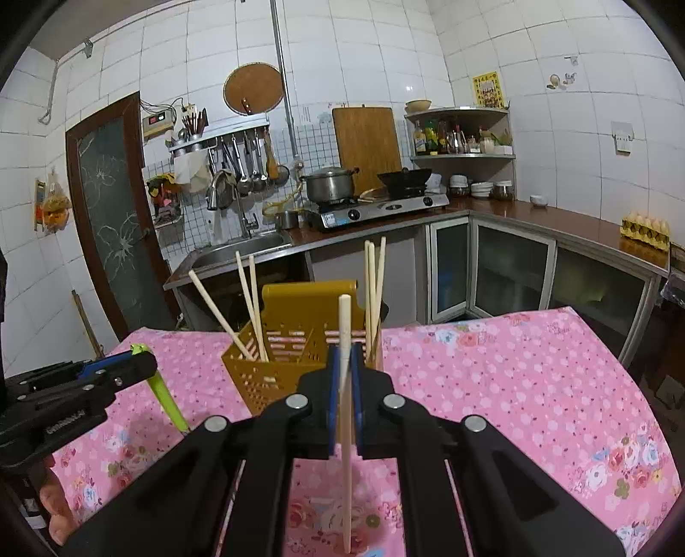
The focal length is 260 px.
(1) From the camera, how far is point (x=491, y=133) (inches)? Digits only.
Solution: 54
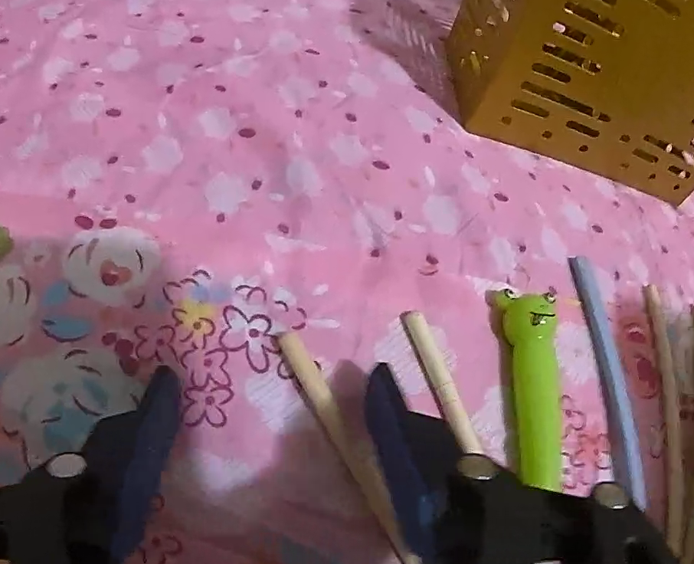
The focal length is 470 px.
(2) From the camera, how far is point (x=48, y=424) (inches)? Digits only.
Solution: 4
